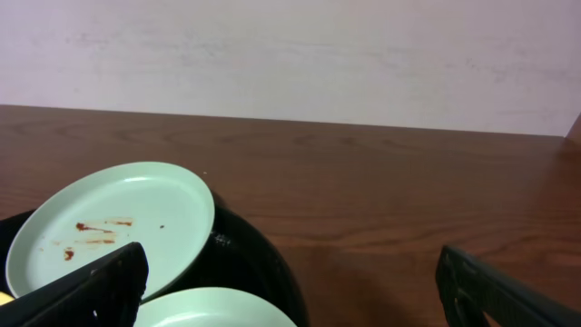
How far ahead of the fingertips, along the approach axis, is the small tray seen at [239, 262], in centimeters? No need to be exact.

15 centimeters

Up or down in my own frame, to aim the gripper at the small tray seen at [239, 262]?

down

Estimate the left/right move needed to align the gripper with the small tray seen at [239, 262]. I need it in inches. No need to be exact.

2 inches left

